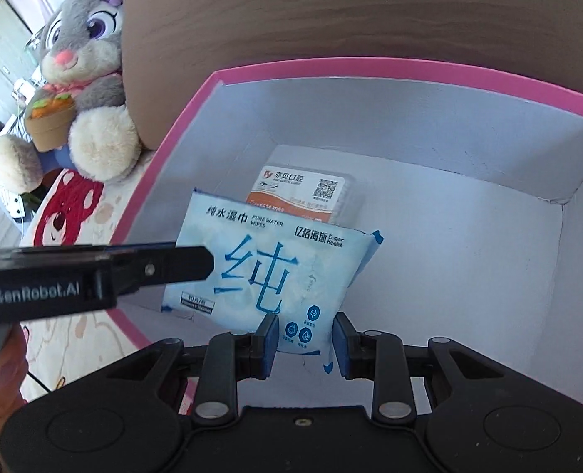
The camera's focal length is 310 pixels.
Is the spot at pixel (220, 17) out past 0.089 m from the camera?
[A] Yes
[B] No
A
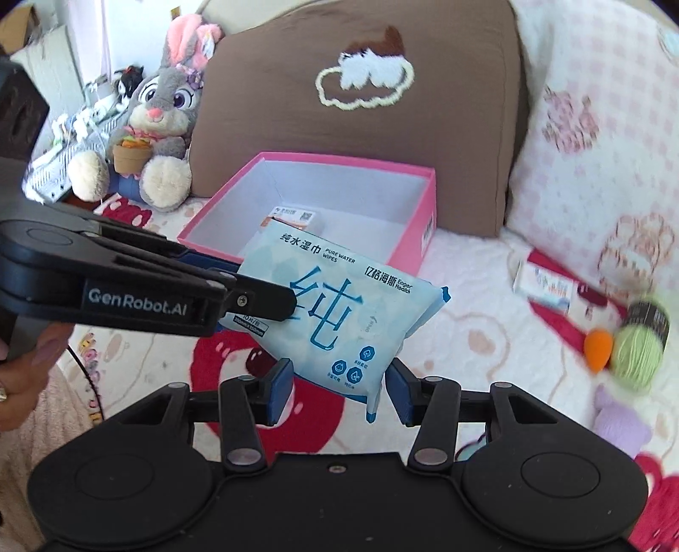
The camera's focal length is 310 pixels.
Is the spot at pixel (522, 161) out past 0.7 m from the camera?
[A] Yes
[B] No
B
